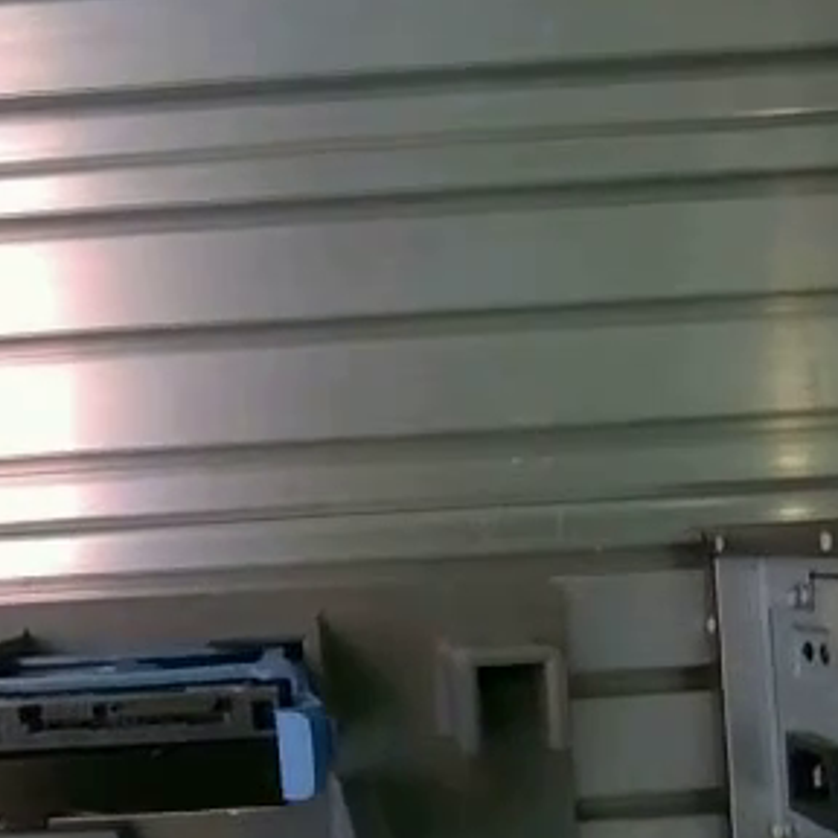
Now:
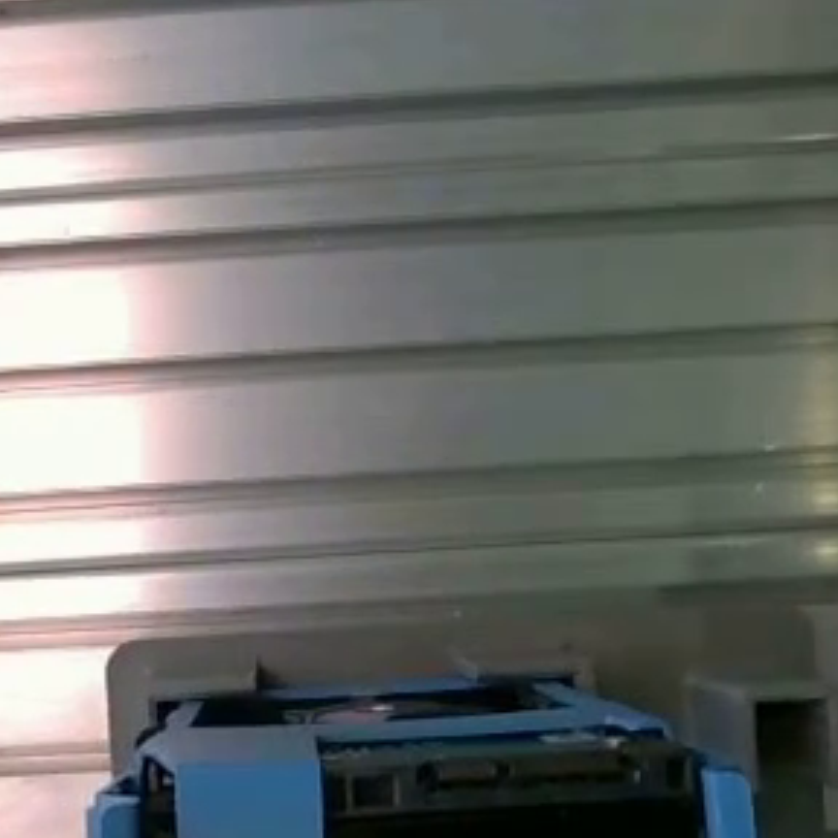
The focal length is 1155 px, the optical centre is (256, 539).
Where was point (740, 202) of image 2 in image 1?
[497, 186]
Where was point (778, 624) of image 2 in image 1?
[531, 594]
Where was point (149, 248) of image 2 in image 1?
out of view
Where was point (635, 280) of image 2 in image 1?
[395, 262]
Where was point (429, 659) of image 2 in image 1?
[191, 628]
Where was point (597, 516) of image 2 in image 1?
[358, 490]
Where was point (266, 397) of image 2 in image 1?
[39, 376]
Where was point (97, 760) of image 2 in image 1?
out of view
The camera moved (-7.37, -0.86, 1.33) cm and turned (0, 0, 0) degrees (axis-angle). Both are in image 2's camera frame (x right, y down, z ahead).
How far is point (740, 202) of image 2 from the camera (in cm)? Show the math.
Same point in image 1: (497, 186)
Lens distortion: small
With the camera's turn undone = (497, 186) rotated by (0, 0, 0) degrees = (497, 186)
Parallax in x = 497 - 740 = -243 px
Pixels from centre = 497 - 256 = 241 px
Depth = (focal length · move right - pixels from centre · move ahead) / parallax = (1155 · (-7.37) - 241 · 1.33) / (-243) = (-8512.35 - 320.53) / (-243) = -8832.88 / (-243) = 36.3 cm
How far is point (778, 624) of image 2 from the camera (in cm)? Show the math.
Same point in image 1: (531, 594)
Lens distortion: small
With the camera's turn undone = (531, 594) rotated by (0, 0, 0) degrees = (531, 594)
Parallax in x = 531 - 778 = -247 px
Pixels from centre = 531 - 256 = 275 px
Depth = (focal length · move right - pixels from centre · move ahead) / parallax = (1155 · (-7.37) - 275 · 1.33) / (-247) = (-8512.35 - 365.75) / (-247) = -8878.1 / (-247) = 35.9 cm
